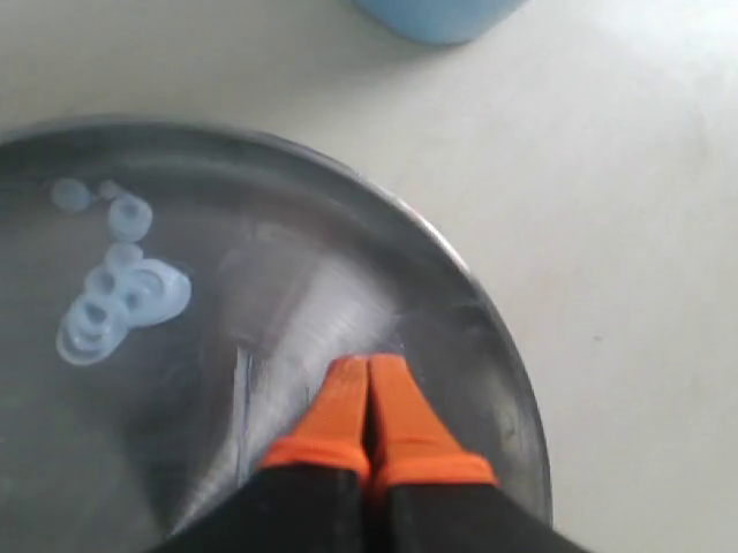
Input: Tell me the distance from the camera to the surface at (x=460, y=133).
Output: The camera is separated from the surface at (x=460, y=133) by 219 millimetres.
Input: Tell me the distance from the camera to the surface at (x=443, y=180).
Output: The camera is separated from the surface at (x=443, y=180) by 215 millimetres.
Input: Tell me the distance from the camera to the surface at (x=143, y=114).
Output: The camera is separated from the surface at (x=143, y=114) by 181 millimetres.
